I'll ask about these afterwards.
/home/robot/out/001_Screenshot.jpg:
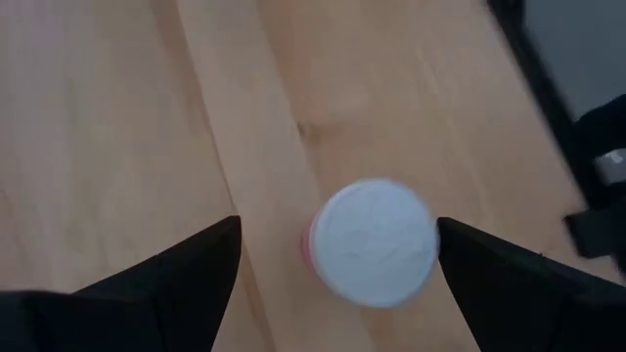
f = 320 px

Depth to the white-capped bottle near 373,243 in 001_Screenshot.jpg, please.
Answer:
101 millimeters.
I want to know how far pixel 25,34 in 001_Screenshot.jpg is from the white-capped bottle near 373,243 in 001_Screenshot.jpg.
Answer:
230 millimeters.
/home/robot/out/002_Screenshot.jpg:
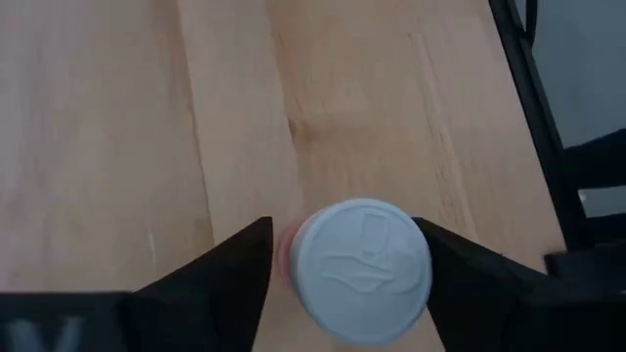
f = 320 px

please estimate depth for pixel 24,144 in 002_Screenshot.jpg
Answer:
146 millimeters.
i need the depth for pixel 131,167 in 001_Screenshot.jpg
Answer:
173 millimeters.
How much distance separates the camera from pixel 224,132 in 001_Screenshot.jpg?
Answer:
183 millimeters.
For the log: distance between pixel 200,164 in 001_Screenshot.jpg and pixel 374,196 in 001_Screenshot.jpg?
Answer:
112 millimeters.
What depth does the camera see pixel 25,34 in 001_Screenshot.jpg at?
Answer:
183 millimeters.
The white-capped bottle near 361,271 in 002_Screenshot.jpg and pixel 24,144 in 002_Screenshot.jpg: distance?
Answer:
165 millimeters.
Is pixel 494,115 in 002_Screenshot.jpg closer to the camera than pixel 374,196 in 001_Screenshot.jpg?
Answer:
No.
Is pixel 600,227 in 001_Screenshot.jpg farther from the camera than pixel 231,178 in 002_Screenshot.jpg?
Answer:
Yes.
